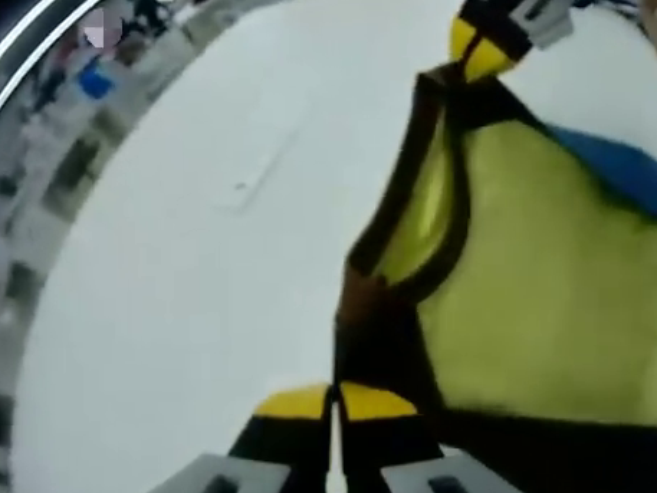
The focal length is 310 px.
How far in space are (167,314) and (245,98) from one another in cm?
37.2

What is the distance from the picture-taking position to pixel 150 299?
1.118 feet

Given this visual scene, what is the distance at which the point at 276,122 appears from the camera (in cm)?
40.0

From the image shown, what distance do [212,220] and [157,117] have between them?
0.487m

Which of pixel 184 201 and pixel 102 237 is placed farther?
pixel 102 237

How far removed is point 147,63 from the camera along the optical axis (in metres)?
1.502

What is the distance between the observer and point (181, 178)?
0.432 meters

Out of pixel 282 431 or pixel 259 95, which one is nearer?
pixel 282 431

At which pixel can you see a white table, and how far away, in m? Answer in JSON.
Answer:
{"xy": [191, 279], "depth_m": 0.326}

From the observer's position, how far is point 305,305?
0.260 meters

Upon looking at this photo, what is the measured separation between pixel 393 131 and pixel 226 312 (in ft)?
0.849

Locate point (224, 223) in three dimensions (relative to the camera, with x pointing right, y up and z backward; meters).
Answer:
(-0.121, 0.028, -0.345)

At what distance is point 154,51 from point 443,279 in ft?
7.511

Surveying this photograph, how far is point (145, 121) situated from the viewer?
0.654 meters

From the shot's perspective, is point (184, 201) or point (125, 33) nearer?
point (184, 201)

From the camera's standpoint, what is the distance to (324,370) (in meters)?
0.229

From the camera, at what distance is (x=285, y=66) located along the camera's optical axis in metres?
0.480

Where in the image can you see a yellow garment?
[567, 293]

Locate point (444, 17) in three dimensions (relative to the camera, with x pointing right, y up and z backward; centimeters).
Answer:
(20.4, 41.0, -40.3)
